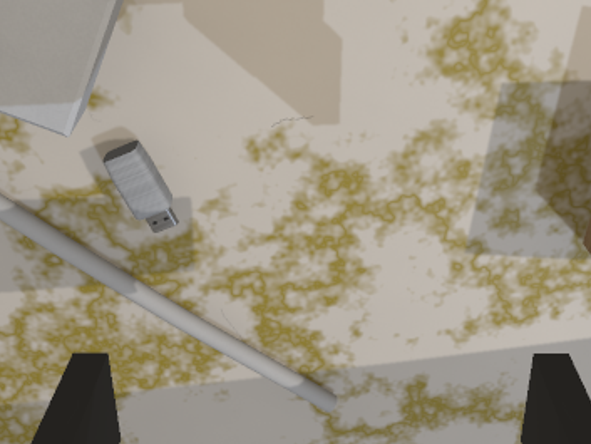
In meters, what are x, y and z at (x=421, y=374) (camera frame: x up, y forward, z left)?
(-0.052, 0.255, -0.043)

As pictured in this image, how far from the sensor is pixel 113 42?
191mm

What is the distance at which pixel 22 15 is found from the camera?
16.6 centimetres

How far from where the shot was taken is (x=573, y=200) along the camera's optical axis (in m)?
0.220

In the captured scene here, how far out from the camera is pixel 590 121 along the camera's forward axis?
20.6cm

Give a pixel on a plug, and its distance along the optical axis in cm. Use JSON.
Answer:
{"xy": [141, 185], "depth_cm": 20.4}

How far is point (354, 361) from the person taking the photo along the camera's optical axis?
25.1 centimetres

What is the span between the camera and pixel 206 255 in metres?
0.227

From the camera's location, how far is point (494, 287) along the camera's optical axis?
9.31 inches

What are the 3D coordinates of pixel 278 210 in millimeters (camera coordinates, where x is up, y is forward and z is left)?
(4, 219, 5)

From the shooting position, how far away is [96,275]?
0.222 meters
